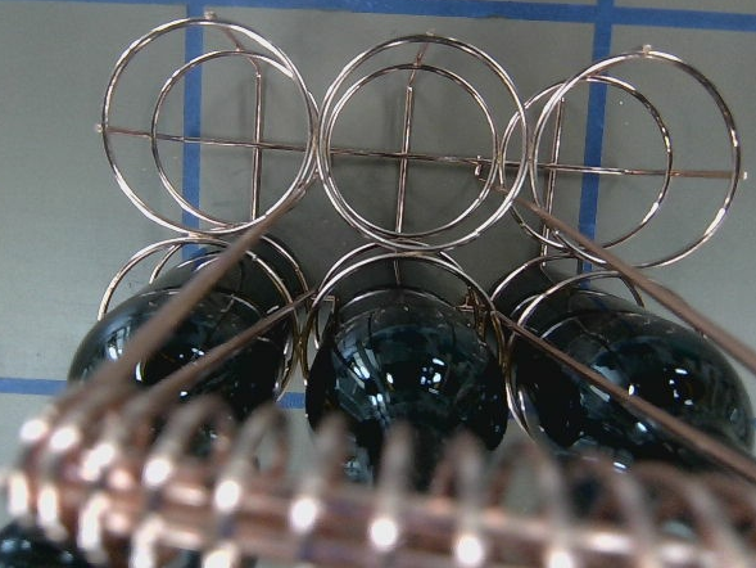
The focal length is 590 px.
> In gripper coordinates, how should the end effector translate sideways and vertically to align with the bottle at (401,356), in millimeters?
right 2, up 25
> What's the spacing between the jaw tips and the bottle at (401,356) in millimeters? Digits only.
40
